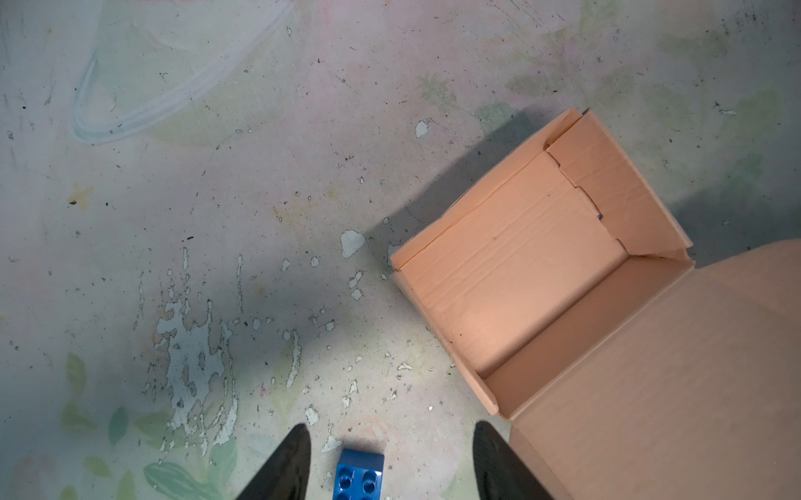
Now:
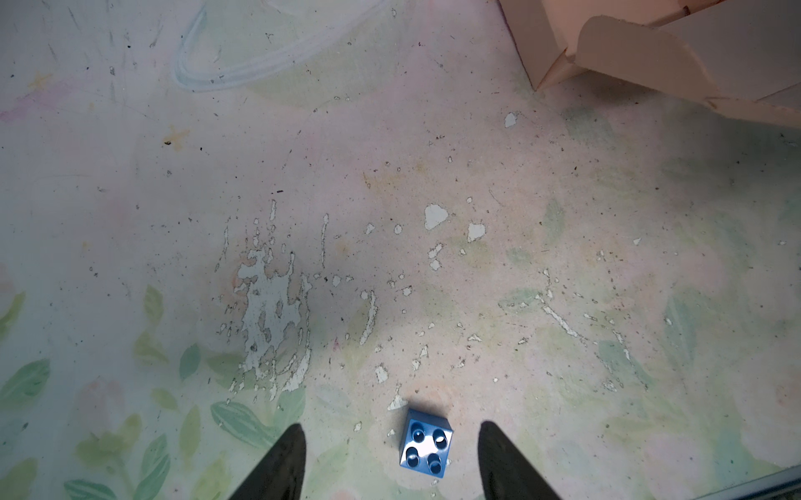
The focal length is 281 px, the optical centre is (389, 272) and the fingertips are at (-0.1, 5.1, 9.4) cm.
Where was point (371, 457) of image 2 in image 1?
out of view
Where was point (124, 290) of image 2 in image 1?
[45, 360]
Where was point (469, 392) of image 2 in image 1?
[404, 424]
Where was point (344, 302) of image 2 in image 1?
[266, 345]
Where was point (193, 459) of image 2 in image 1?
out of view
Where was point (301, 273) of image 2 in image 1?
[220, 321]
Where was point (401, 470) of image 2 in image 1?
out of view
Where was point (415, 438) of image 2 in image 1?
[343, 484]
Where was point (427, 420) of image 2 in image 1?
[358, 461]
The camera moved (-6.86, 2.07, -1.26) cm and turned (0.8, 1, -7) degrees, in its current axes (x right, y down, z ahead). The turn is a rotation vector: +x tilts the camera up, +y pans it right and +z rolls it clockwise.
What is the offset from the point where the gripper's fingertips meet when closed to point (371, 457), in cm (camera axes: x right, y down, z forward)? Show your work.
Match in image 1: out of view, so can't triangulate
Depth: about 21.9 cm
Right of the camera: about -1.4 cm
Down from the camera: about 13.4 cm
From the fingertips = (right, down, depth) - fingertips = (-1.4, 13.4, 21.9) - (-0.1, 5.1, 9.4) = (-1.3, 8.3, 12.5) cm
Between the fingers? no
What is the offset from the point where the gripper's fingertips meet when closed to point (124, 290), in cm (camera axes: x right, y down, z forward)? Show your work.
Match in image 1: (45, 360)
Lens distortion: small
With the camera's turn undone = (45, 360) rotated by (-0.8, -1, 7) degrees = (23, 322)
Disparity in x = 23 - 124 = -101 px
Pixels from centre = 23 - 389 = -366 px
Depth = (focal length * move right - pixels from centre * move ahead) / disparity = (281 * (-6.86) - (-366) * (-1.26)) / (-101) = (-1927.66 - 461.16) / (-101) = -2388.82 / (-101) = 23.7 cm
Right of the camera: about -22.4 cm
Down from the camera: about 1.3 cm
From the fingertips = (right, down, depth) - fingertips = (-22.4, 1.3, 23.7) - (-0.1, 5.1, 9.4) = (-22.3, -3.8, 14.3) cm
Between the fingers? no
